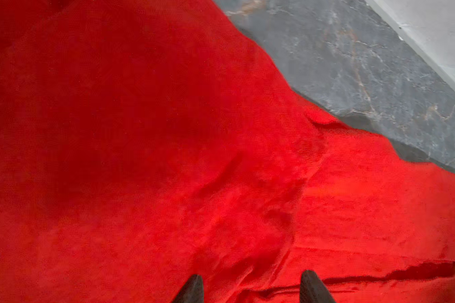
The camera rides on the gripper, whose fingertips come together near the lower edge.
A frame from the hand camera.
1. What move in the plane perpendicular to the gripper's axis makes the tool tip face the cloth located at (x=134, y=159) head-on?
You'd go 65 millimeters left and 31 millimeters up.
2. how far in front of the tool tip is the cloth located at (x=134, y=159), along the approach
The cloth located at (x=134, y=159): 53 millimeters.
